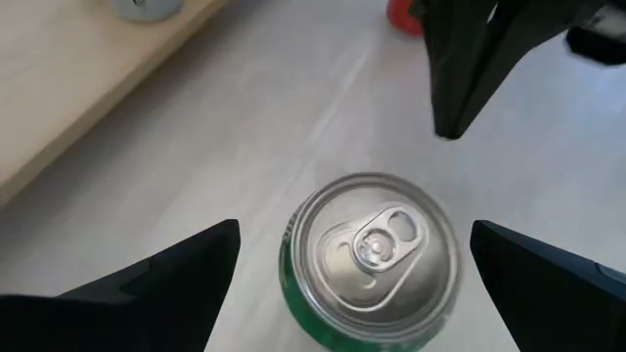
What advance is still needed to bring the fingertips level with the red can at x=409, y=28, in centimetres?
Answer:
24.7
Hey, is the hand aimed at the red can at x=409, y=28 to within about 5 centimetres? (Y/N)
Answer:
N
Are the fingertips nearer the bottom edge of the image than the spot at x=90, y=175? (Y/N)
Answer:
Y
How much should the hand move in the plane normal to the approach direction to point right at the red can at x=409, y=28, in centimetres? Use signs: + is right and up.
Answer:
[8.1, 8.9]
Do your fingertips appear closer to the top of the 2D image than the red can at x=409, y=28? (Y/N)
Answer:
N
